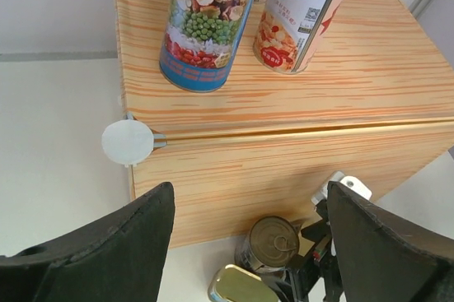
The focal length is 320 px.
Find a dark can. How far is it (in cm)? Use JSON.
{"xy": [271, 243], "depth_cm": 45.1}
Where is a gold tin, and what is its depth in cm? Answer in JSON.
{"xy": [240, 290], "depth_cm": 46.0}
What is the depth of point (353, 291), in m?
0.114
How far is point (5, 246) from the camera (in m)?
0.455
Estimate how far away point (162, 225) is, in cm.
13.0
